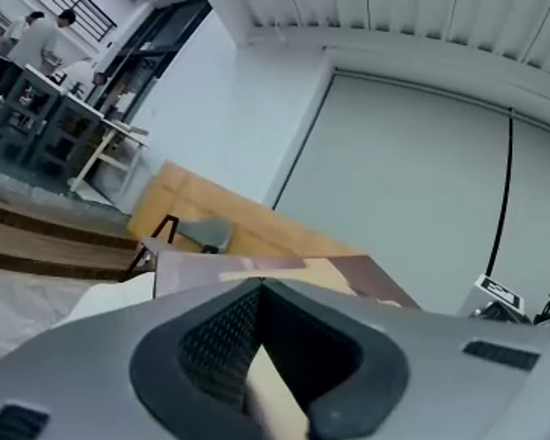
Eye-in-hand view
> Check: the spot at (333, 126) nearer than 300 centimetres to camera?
Yes.
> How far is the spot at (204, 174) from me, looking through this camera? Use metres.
1.979 metres or so.
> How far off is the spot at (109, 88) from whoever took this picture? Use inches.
Around 156.6 inches.
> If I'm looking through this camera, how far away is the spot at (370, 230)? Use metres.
It's 1.643 metres away.
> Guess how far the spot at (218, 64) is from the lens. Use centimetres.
Roughly 226.0 centimetres.
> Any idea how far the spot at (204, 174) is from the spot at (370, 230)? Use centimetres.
It's about 147.4 centimetres.
